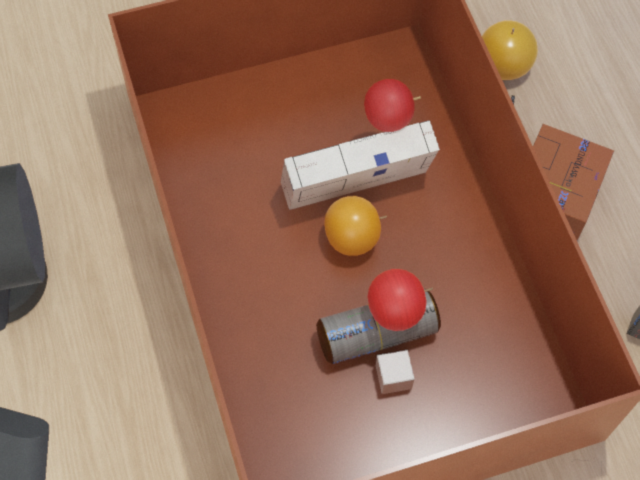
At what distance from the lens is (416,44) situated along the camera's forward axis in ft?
4.848

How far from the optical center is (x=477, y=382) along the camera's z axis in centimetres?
127.3

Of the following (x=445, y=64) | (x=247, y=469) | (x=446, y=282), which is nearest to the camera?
(x=247, y=469)

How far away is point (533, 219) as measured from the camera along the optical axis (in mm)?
1265

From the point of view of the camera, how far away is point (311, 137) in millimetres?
1413

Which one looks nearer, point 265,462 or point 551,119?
point 265,462

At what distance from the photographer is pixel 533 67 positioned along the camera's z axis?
146.8cm

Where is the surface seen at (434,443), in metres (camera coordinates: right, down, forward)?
(0.127, 0.225, 1.241)

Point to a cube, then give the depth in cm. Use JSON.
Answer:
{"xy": [394, 372], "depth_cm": 124.0}

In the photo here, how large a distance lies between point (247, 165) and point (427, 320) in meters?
0.311

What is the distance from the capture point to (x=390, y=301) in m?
1.190

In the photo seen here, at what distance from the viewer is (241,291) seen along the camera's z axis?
131.8 cm

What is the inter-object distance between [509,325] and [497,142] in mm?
214

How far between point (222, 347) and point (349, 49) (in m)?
0.443

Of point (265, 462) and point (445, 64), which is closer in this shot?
point (265, 462)

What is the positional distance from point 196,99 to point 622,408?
0.656 metres

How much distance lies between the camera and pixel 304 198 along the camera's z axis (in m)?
1.335

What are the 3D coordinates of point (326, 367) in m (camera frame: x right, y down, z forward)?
(0.007, 0.145, 1.278)
